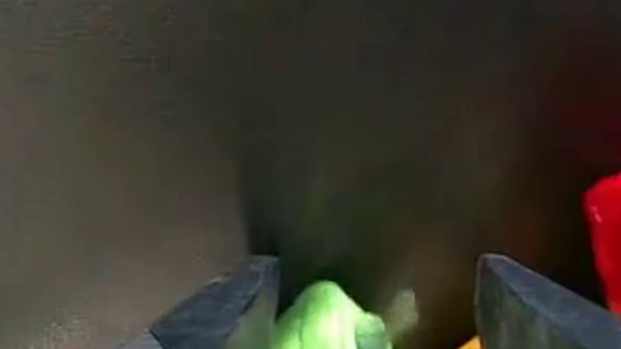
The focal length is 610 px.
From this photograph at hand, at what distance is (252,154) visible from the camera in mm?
102

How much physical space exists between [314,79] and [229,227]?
3.4 cm

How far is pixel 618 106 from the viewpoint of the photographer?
0.11 metres

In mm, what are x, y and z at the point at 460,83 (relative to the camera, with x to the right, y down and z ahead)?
(25, -15, 101)

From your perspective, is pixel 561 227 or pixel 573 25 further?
pixel 561 227

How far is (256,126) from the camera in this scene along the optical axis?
3.89 inches

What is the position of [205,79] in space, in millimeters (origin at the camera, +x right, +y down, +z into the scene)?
(-16, -14, 92)

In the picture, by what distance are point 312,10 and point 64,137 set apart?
43mm

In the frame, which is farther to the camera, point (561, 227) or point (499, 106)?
point (561, 227)

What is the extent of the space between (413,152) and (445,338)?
6.0cm

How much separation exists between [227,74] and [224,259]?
0.04m

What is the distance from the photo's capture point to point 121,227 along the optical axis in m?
0.11

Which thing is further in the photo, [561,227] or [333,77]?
[561,227]

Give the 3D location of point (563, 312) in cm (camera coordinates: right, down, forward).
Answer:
(3.4, 1.8, 8.1)

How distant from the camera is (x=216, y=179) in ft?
0.34

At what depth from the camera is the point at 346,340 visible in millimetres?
110

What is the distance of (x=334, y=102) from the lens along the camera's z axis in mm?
99

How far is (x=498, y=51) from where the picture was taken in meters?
0.10

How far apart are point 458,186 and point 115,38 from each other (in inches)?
2.64

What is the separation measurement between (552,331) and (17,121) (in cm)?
8.2

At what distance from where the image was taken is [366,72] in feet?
0.32
